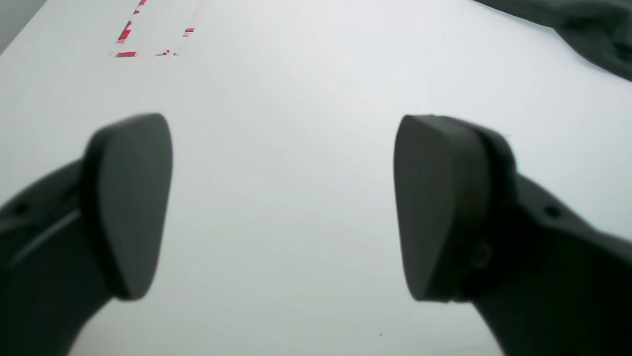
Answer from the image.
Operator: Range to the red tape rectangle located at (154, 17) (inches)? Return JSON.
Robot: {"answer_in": 18.7}
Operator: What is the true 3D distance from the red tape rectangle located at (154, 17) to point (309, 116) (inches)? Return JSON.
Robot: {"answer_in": 10.3}
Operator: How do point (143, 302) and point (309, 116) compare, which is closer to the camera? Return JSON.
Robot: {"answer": "point (143, 302)"}
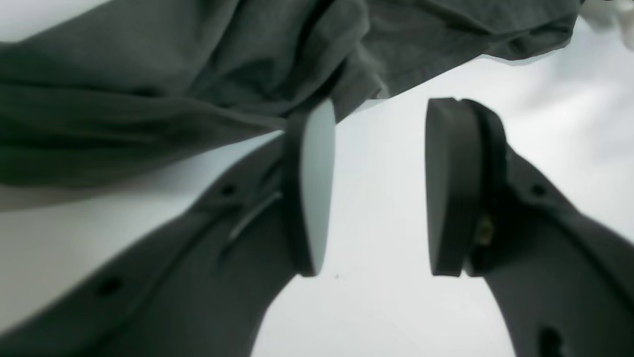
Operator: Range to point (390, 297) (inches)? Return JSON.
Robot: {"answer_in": 8.8}
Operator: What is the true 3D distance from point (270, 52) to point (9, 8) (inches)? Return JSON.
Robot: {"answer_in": 5.8}
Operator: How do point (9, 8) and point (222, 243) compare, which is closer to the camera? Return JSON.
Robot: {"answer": "point (222, 243)"}
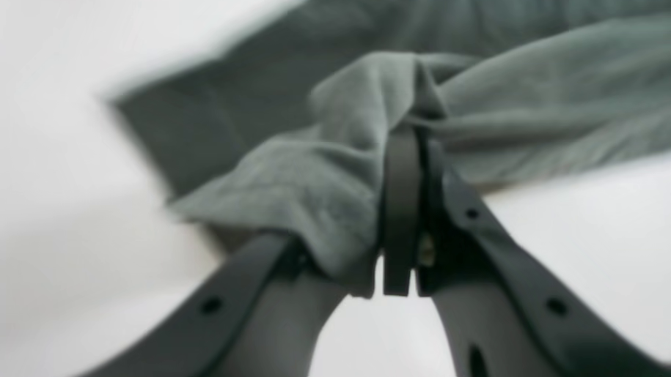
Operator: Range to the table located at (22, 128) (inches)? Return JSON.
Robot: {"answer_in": 11.7}
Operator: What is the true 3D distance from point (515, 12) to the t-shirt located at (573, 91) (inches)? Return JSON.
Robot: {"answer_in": 2.4}
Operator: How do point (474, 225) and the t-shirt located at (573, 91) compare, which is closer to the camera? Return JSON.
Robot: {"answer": "point (474, 225)"}
